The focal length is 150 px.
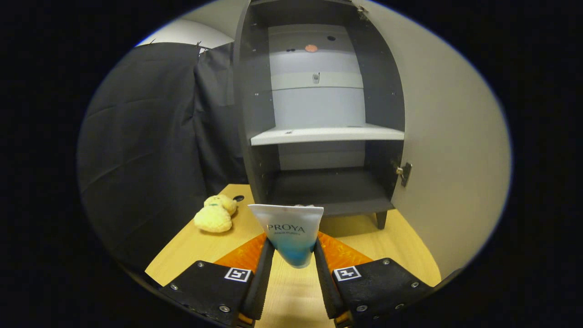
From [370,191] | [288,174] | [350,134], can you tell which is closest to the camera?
[350,134]

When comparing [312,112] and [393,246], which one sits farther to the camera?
[312,112]

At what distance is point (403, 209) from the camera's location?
0.259 metres

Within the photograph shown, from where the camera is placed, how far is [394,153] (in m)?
0.310

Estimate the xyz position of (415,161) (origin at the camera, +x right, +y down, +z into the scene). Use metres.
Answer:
(0.247, -0.010, 0.228)

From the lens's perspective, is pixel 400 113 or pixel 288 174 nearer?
pixel 400 113

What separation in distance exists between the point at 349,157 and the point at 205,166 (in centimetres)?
81.0

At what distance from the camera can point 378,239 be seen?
0.329 m

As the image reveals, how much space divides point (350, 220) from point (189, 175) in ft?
2.809

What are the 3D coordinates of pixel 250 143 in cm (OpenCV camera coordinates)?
(-9.4, -5.2, 29.3)

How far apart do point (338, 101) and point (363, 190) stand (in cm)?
35.6

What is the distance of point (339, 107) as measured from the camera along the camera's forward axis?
1.547ft

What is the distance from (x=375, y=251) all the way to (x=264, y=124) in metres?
0.516

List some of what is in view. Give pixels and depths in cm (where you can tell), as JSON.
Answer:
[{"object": "open cabinet", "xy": [324, 132], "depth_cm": 28.1}, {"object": "wooden table", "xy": [291, 300]}]

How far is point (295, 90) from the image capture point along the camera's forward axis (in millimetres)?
456

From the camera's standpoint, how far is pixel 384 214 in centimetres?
35.7

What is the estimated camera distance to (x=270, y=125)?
1.452 ft

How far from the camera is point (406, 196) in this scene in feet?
0.837
